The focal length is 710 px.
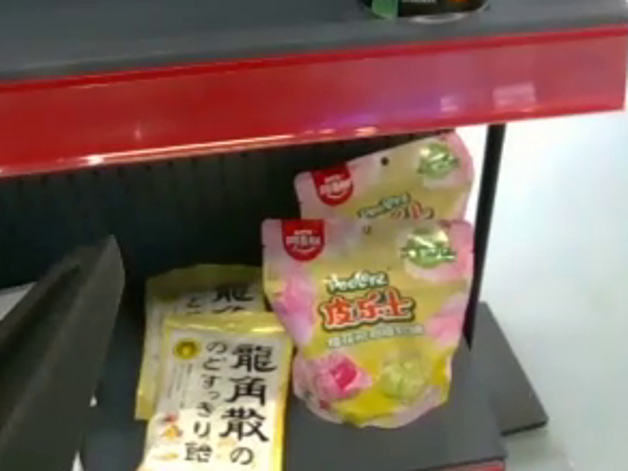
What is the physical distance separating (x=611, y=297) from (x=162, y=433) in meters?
1.114

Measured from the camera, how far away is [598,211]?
1632 mm

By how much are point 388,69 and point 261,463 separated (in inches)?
16.21

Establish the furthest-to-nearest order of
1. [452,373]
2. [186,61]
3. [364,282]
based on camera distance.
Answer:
[452,373] > [364,282] > [186,61]

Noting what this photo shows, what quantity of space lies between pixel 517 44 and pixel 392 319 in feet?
1.025

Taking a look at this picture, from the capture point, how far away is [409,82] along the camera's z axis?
33.8 centimetres

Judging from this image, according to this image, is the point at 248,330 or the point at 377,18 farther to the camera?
the point at 248,330

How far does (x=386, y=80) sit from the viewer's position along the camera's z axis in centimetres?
33.6

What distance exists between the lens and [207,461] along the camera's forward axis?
2.047 ft

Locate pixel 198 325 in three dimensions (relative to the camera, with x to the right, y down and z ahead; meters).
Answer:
(-0.117, 0.096, 0.737)

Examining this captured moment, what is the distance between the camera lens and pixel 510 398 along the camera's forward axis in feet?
4.183

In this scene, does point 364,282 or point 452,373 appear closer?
point 364,282

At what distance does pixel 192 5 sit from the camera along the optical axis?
14.48 inches

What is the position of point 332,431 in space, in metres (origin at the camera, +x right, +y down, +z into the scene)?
(0.019, 0.187, 0.663)

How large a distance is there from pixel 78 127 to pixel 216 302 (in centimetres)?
45.7

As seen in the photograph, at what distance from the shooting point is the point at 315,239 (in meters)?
0.591

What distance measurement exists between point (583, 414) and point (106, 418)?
0.913 m

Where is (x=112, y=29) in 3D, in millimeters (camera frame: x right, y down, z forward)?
(-95, -98, 351)

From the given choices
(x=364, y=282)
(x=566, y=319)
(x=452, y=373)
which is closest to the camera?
(x=364, y=282)

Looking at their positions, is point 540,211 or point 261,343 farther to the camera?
point 540,211

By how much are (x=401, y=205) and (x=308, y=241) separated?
10.9 cm

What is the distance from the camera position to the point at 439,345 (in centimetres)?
62.3

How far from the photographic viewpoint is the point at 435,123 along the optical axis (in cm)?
34.6
